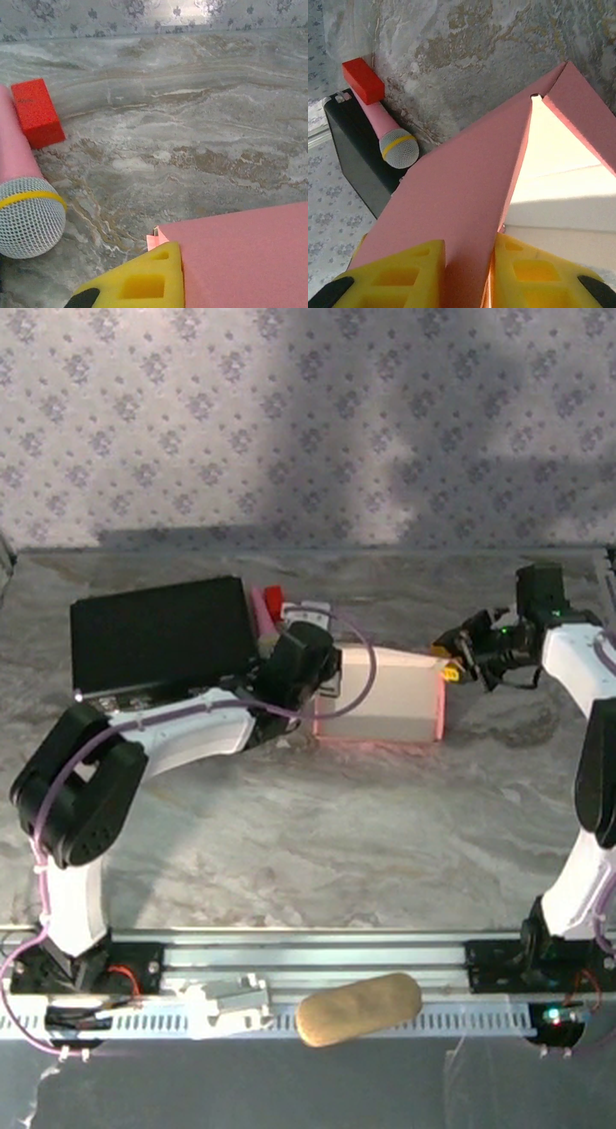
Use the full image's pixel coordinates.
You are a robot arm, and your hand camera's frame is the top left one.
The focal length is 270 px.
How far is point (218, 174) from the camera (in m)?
0.259
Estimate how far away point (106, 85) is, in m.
0.306
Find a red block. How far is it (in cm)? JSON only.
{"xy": [39, 112], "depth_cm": 23.6}
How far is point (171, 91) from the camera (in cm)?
31.3
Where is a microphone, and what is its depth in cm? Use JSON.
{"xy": [17, 194], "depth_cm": 17.3}
